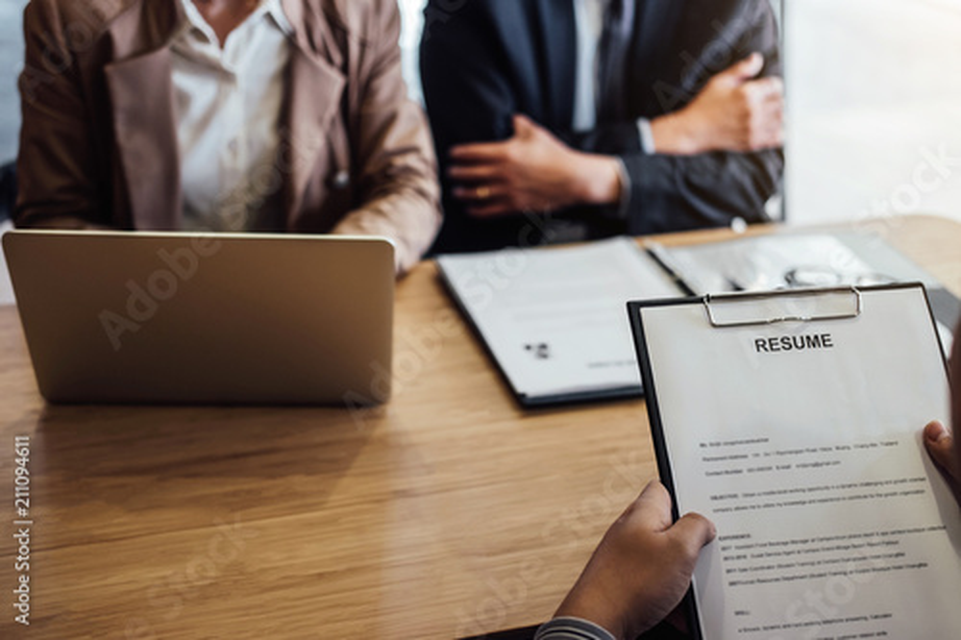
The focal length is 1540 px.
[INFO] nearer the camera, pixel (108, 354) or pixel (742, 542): pixel (742, 542)
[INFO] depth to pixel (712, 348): 108.6 centimetres
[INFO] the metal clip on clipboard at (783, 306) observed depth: 110.0 centimetres
